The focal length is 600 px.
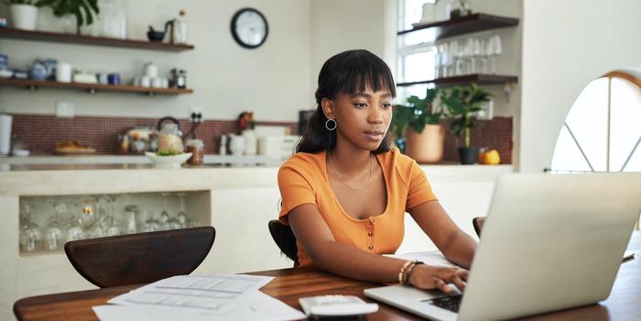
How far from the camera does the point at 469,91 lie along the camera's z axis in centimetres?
383

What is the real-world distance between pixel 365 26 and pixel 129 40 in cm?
211

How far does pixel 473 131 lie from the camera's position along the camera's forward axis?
421cm

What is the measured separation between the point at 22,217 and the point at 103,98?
299 cm

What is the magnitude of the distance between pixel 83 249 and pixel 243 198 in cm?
153

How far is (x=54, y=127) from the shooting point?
532 cm

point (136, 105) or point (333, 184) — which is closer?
point (333, 184)

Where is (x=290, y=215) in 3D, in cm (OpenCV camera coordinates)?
(-8, 14, 156)

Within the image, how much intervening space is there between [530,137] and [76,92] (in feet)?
12.7

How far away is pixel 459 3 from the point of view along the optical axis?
3936 millimetres

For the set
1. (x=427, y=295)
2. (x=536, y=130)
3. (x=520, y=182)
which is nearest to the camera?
(x=520, y=182)

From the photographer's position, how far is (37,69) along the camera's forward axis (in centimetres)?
500

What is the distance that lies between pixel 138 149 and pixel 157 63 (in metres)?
0.90

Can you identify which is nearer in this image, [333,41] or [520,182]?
[520,182]

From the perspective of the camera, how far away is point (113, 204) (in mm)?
2840

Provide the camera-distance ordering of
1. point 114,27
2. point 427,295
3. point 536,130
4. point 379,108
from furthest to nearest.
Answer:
point 114,27 > point 536,130 > point 379,108 > point 427,295

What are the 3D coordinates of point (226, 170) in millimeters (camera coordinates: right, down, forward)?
(-460, 47, 2961)

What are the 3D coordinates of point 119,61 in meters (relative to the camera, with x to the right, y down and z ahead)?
(-1.85, -0.91, 5.57)

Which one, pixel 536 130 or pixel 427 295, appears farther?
pixel 536 130

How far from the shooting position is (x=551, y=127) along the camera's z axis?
402 centimetres

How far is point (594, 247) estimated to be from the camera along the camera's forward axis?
1030mm

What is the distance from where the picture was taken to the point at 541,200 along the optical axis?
888 millimetres

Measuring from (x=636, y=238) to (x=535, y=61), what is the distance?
86.3 inches
